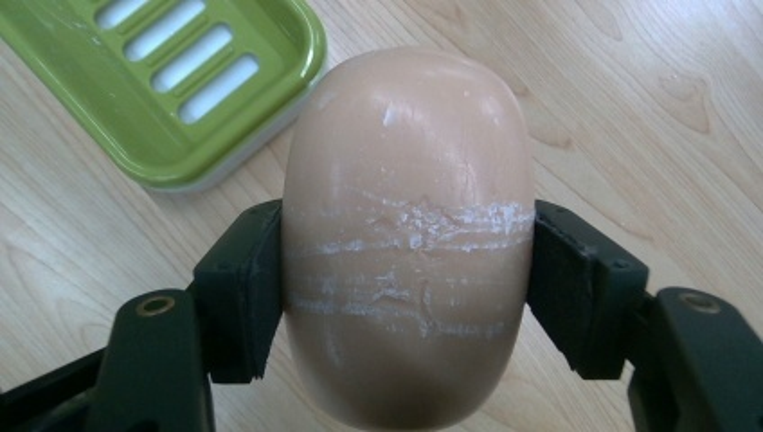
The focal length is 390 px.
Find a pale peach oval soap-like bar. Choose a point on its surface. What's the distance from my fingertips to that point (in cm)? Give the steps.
Where the fingertips would meet: pixel (411, 238), depth ≈ 11.2 cm
Pale peach oval soap-like bar: pixel (409, 213), depth ≈ 7.7 cm
Ahead = object depth - fingertip depth = 7.7 - 11.2 = -3.5 cm
Right of the fingertips ≈ -0.3 cm
Down from the fingertips ≈ -0.7 cm
Straight-line distance = √(ahead² + right² + down²) = √((-3.5)² + (-0.3)² + (-0.7)²) = 3.6 cm
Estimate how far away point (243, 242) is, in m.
0.076
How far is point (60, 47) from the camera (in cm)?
15.4
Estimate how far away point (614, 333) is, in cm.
7.1
